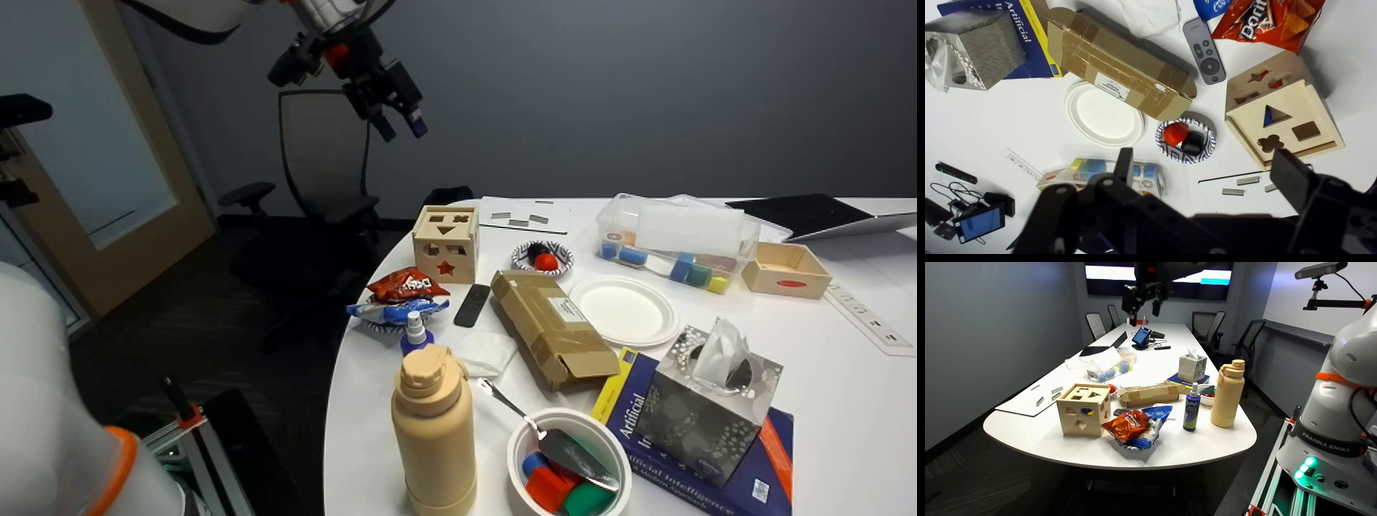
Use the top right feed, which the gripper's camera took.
greater camera distance (the wooden shape-sorter box located at <1281, 116>, the white plate located at <1105, 112>) = white plate
point <983, 218> distance to camera (centimetres) = 106.2
closer one (point <1165, 191>, the long cardboard box located at <1123, 63>) = long cardboard box located at <1123, 63>
